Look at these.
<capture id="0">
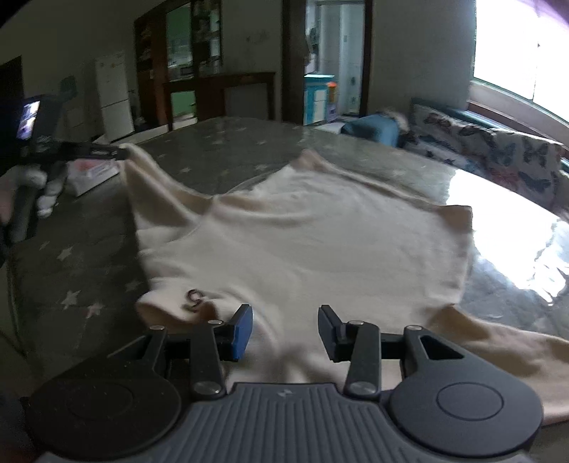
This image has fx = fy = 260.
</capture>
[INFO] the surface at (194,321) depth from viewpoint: 17.2 cm
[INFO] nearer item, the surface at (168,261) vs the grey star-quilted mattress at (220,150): the surface at (168,261)
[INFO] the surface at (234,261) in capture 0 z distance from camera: 23.5 cm
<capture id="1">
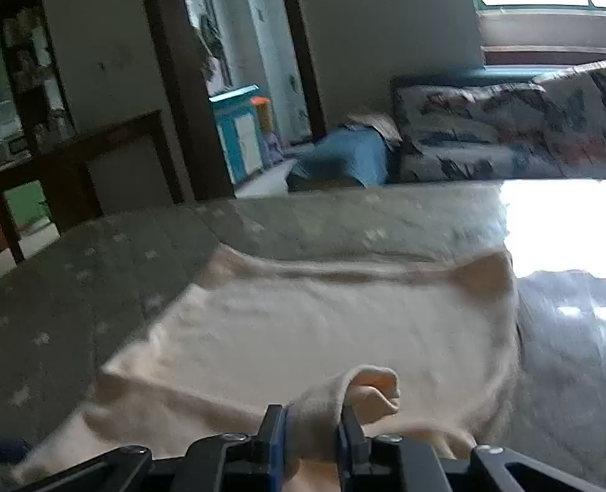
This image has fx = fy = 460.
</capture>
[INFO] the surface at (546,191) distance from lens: 49.9 cm
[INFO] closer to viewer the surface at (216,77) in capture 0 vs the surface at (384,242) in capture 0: the surface at (384,242) in capture 0
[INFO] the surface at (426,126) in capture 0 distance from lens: 141.8 cm
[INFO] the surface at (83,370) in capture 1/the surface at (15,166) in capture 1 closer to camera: the surface at (83,370) in capture 1
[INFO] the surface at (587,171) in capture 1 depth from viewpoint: 145.9 cm
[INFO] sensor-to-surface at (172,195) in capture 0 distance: 29.7 cm
